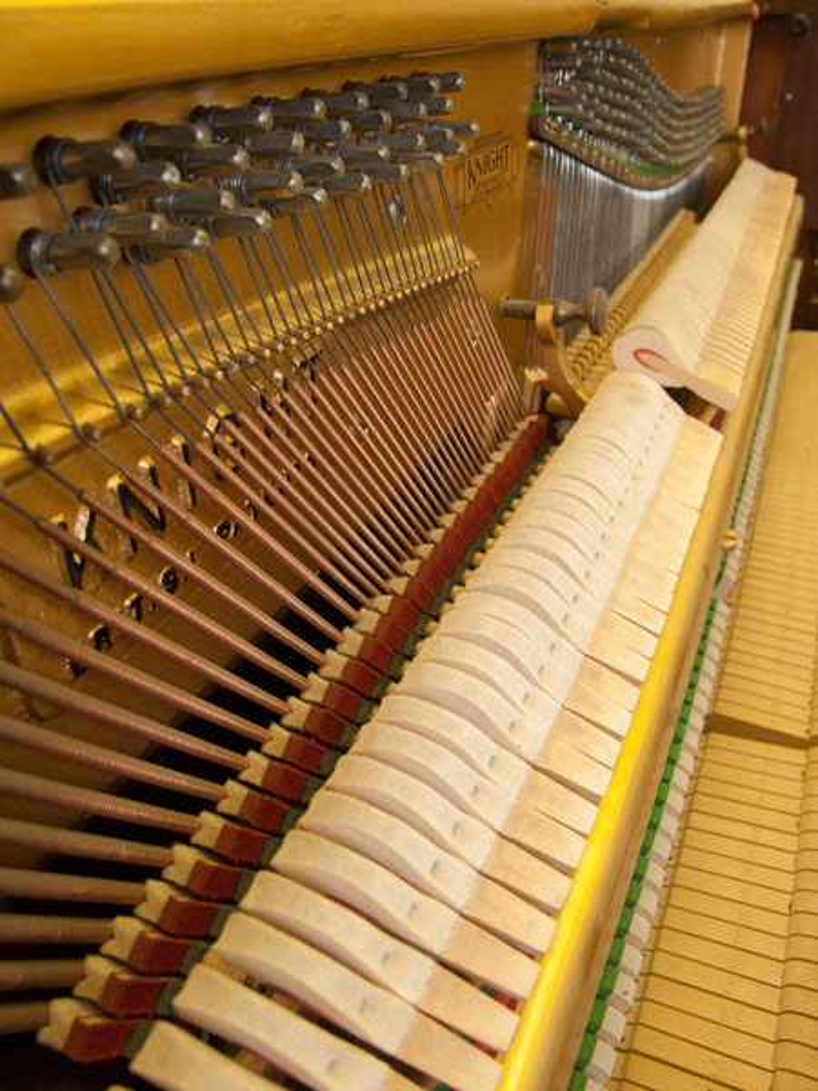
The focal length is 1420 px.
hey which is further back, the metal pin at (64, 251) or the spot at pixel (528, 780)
Probably the spot at pixel (528, 780).
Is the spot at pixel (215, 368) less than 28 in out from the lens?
yes
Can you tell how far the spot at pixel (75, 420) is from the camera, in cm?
It's about 38.5 cm away.
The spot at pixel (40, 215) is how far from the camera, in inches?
Its depth is about 14.6 in.
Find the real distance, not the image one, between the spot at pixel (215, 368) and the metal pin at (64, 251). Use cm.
approx 9.2 cm
